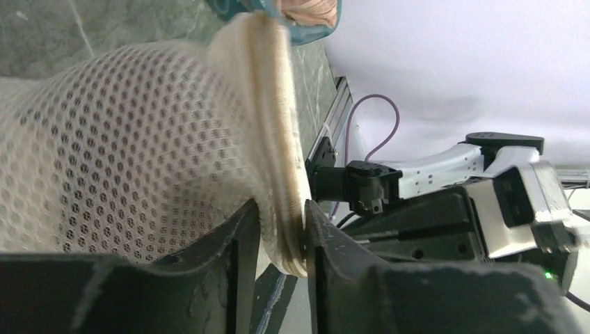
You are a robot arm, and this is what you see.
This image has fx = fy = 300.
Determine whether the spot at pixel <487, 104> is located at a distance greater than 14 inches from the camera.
Yep
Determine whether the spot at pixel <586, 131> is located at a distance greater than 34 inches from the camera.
Nope
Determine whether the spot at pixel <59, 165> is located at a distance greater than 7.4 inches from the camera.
Nope
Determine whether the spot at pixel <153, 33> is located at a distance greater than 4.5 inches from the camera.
Yep
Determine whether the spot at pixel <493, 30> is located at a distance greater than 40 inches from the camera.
Nope
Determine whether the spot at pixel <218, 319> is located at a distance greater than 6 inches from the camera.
Nope
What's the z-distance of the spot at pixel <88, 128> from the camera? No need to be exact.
Roughly 5 inches
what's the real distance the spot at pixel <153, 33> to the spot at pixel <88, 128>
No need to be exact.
Roughly 7 inches
